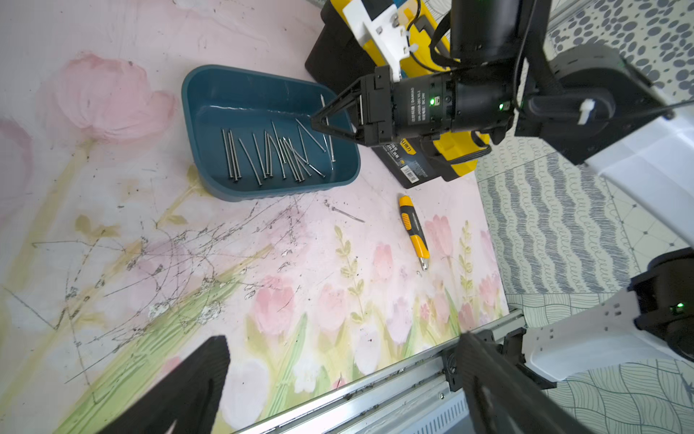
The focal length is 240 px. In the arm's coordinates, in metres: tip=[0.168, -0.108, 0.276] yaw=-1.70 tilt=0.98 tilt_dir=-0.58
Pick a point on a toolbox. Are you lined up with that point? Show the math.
Toolbox: pixel (447, 150)
Where the gripper would land if it went straight down: (225, 326)
Error right in the image ≈ 0.292 m
Error up in the image ≈ 0.264 m
Image right, in the arm's axes = (cos(yaw), sin(yaw)) = (cos(-1.70), sin(-1.70)) = (-0.129, -0.992)
Image up, in the arm's axes = (-sin(yaw), cos(yaw)) = (0.992, -0.129)
Move = error right × image right + error up × image up = 0.292 × (-0.129, -0.992) + 0.264 × (0.992, -0.129) = (0.224, -0.324) m
New position = tip + move = (0.168, -0.108) + (0.224, -0.324) = (0.392, -0.432) m
Length of the move = √(0.224² + (-0.324)²) = 0.394 m
Lined up (within 0.02 m)? 0.394 ≥ 0.02, so no
